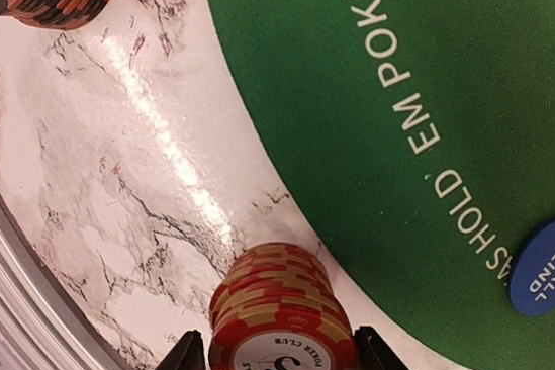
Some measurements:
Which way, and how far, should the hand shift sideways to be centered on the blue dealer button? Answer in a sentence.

The left/right gap between the gripper fingers and the blue dealer button measures 11.7 centimetres right.

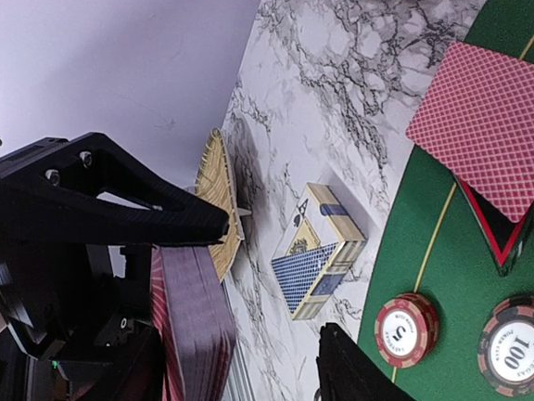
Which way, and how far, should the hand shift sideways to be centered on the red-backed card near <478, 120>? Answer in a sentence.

The left/right gap between the gripper fingers and the red-backed card near <478, 120> measures 11.0 centimetres right.

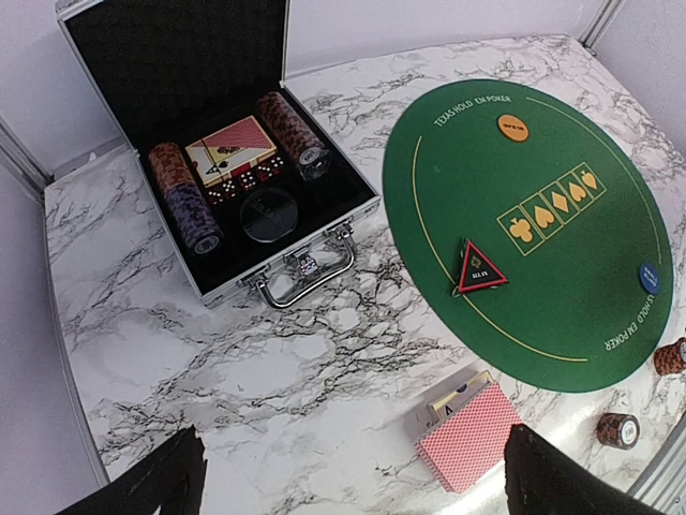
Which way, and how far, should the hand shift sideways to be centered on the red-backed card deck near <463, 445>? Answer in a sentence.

The left/right gap between the gripper fingers and the red-backed card deck near <463, 445> measures 9.7 centimetres right.

